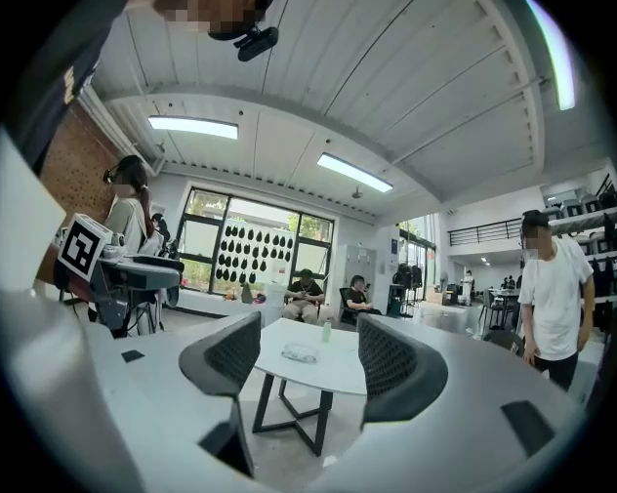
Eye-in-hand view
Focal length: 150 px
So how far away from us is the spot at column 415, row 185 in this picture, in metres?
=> 1.96 metres
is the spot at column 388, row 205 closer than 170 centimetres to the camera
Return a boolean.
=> false
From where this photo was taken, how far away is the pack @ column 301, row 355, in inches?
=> 25 inches
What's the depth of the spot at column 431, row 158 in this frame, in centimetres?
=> 151 centimetres
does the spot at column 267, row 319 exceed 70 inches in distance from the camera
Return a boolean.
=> true
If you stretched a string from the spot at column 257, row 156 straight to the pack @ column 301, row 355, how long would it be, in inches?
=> 103 inches
